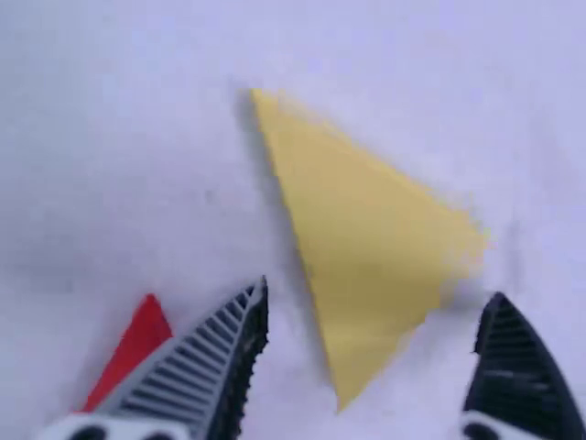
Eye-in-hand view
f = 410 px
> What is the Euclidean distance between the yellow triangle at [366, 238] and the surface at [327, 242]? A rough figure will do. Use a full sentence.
Measured in 3D, the distance from the yellow triangle at [366, 238] to the surface at [327, 242] is 1 centimetre.
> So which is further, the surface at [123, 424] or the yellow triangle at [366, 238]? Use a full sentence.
Of the surface at [123, 424] and the yellow triangle at [366, 238], the one sitting further away is the yellow triangle at [366, 238].
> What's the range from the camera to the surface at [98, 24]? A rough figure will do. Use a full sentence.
In camera coordinates, the surface at [98, 24] has a depth of 10 centimetres.
